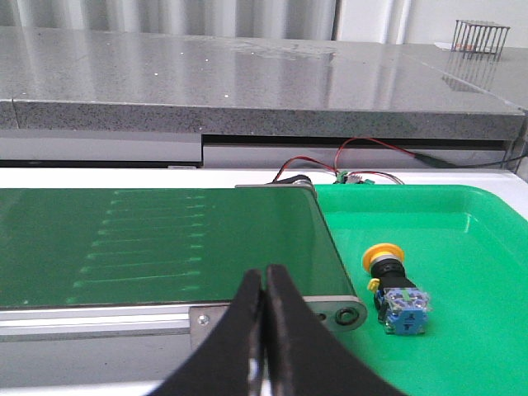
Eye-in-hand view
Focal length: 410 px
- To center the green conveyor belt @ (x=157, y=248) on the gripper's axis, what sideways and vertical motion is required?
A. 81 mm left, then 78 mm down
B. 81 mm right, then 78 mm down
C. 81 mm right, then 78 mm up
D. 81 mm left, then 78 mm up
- A
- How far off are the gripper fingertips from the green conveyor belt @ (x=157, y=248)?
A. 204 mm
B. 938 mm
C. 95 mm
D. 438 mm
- A
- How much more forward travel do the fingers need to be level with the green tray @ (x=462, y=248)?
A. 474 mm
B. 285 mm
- B
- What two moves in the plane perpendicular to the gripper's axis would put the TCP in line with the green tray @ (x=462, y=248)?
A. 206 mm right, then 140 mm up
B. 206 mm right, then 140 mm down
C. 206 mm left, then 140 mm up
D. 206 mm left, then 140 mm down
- B
